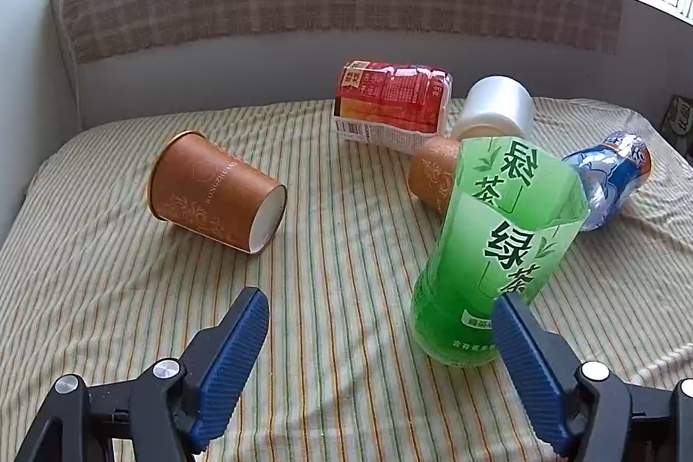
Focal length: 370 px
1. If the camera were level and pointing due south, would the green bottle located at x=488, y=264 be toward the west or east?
West.
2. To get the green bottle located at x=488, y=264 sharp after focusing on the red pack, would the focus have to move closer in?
Yes.
